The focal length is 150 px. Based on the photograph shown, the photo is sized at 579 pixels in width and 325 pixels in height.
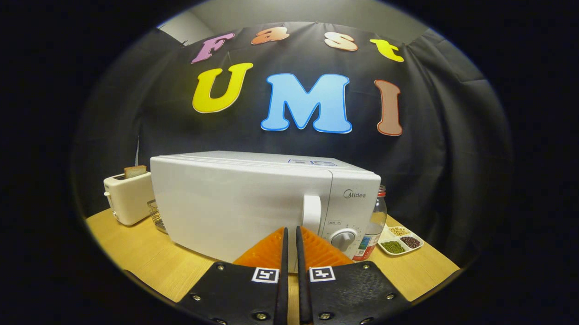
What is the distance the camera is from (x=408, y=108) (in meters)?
0.497

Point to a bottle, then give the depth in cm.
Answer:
(375, 223), 21.5 cm

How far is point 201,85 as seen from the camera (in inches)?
22.78

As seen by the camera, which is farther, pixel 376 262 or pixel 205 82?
pixel 205 82

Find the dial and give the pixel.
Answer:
(343, 238)

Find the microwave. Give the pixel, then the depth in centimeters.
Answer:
(253, 204), 17.1 centimeters

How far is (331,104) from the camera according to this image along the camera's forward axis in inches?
20.80

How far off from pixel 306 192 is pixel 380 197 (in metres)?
0.152

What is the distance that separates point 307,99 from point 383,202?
1.603ft

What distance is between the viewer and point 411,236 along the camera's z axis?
0.293 metres

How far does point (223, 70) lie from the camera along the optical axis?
22.56 inches

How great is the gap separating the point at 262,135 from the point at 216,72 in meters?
0.496

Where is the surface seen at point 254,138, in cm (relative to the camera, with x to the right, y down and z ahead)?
(-13.7, -10.7, 57.3)

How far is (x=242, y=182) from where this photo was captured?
167 mm

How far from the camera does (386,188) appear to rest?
53.8cm

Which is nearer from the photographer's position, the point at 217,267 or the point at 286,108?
the point at 217,267

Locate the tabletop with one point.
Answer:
[146,259]

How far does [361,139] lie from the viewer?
53.1 cm

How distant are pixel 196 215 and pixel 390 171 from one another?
664mm

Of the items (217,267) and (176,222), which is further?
(176,222)

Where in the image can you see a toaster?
(127, 197)

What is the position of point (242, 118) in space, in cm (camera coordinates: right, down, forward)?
(-19.2, -20.7, 57.3)
